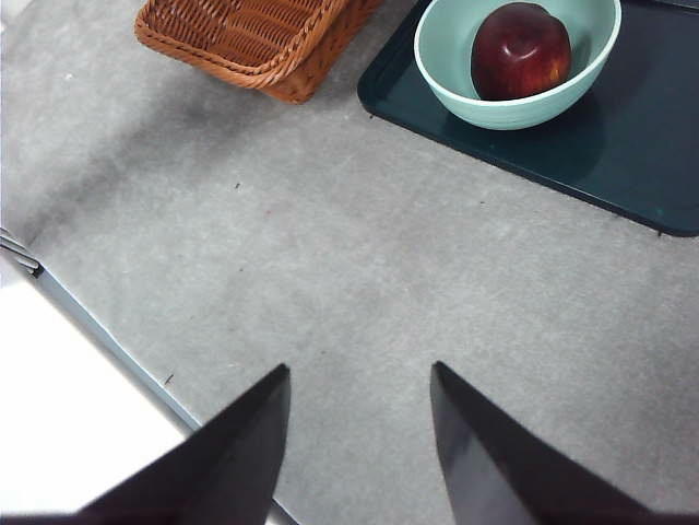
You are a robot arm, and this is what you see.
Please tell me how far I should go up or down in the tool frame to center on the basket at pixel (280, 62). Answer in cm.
7.6 centimeters up

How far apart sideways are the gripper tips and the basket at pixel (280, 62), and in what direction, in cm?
5.6 centimeters left

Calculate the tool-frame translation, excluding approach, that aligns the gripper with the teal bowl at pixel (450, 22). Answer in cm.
6.3 centimeters right / 10.2 centimeters up

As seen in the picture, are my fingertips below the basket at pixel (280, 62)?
Yes

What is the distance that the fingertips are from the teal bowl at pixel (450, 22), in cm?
29.8 centimeters

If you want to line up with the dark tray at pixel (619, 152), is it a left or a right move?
Right

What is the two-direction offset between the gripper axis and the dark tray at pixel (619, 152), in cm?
16.1 centimeters right / 2.4 centimeters up

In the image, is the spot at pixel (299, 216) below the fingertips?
No

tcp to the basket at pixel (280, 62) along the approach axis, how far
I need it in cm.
27.5 centimeters

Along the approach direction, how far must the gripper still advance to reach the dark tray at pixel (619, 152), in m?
0.206 meters

